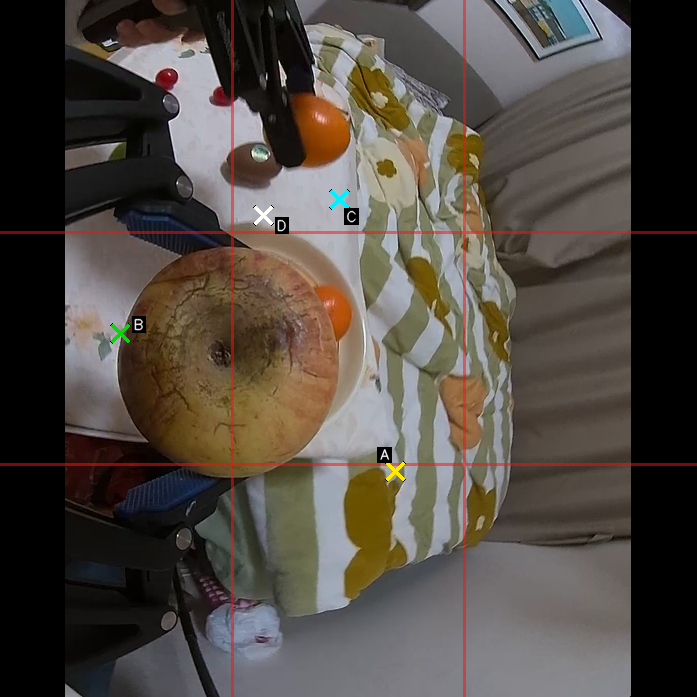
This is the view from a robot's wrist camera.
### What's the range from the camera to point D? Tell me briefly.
About 314 mm.

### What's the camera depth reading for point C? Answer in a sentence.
I'd say 401 mm.

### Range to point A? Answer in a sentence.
The depth is 560 mm.

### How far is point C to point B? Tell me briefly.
Somewhere around 329 mm.

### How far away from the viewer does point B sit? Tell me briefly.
Somewhere near 200 mm.

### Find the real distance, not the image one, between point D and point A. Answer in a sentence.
My estimate is 492 mm.

